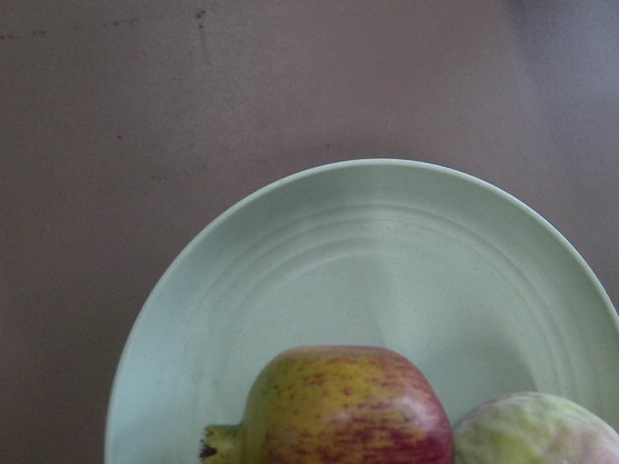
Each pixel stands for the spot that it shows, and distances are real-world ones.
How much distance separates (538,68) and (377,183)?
0.416 feet

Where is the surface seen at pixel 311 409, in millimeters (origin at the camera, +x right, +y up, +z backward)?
(1, -55, -140)

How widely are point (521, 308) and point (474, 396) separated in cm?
4.8

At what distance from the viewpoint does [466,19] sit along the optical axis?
252 millimetres

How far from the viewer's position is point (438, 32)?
0.814 feet

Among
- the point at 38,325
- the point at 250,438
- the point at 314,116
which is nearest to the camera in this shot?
the point at 250,438

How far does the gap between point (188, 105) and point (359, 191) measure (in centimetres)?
9.4

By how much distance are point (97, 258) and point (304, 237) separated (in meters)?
0.095

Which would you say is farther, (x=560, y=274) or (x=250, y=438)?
(x=560, y=274)

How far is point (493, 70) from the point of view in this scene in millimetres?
250

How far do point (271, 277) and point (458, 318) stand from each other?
3.63 inches

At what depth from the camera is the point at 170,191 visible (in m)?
0.216

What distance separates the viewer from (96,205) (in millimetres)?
211

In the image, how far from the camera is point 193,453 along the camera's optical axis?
0.192 meters

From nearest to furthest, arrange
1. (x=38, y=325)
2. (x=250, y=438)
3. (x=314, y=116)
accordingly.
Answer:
(x=250, y=438), (x=38, y=325), (x=314, y=116)

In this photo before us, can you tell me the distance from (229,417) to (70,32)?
19.6 cm

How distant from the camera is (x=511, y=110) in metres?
0.248

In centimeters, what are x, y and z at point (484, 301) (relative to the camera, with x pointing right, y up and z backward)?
(8.4, -3.4, -22.1)

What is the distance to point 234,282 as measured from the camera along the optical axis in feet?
0.658

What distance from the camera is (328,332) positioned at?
21.1cm

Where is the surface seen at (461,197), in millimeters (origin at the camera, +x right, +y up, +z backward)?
(71, 16, -213)

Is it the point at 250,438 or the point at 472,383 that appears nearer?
the point at 250,438

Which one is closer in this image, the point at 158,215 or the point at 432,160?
the point at 158,215
